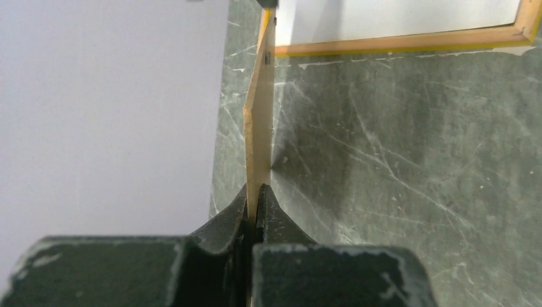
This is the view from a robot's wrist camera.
How far back from the lens is the spot at pixel (48, 23)? Answer in mm. Just the number.
Answer:
486
Checking: how far is the spot at pixel (291, 265) from my camera right now? Answer in mm. Just the number.
Answer:
32
How far from the spot at pixel (353, 26) is the spot at pixel (454, 255)? Answer in mm. Just the number.
Answer:
348
Give me the direct distance from the spot at pixel (291, 265) to the spot at pixel (78, 82). Answer in mm. Just the number.
Answer:
642
ok so the spot at pixel (454, 255) and the spot at pixel (162, 179), which one is further away from the camera in this shot
Answer:
spot at pixel (162, 179)
Would you say the spot at pixel (353, 26) sits under 1000 mm away from the camera?
Answer:
Yes
distance from camera to the spot at pixel (78, 82)? Answer in mm. Just the number.
Answer:
530
distance from the spot at pixel (162, 179) to the spot at pixel (48, 23)? Answer in mm. Just the number.
Answer:
373
